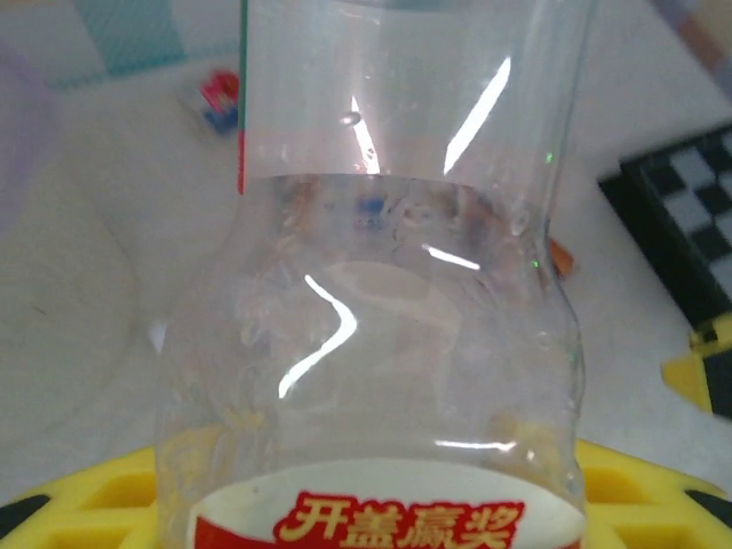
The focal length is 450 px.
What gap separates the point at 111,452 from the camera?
0.367 m

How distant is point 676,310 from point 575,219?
0.460 ft

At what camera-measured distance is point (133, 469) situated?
69 mm

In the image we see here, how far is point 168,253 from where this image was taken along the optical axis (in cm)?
43.1

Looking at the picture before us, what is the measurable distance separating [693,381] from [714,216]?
0.292 meters

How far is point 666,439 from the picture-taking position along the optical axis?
16.54 inches

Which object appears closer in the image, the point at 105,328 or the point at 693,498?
the point at 693,498

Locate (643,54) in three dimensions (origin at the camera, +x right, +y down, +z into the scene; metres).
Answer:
(0.382, -0.299, 0.598)

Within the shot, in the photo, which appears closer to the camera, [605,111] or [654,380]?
[654,380]

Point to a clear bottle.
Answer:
(389, 343)

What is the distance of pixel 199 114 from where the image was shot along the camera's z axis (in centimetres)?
48.5

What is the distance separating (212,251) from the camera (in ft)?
1.434

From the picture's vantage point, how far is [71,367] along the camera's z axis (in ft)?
1.204

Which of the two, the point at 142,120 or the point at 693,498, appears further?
the point at 142,120

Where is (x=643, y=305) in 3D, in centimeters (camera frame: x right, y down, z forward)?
(29.8, 3.1, 46.7)

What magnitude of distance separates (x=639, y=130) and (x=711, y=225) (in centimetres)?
15.7

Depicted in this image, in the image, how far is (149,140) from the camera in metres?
0.473

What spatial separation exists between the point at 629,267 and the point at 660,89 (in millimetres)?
273
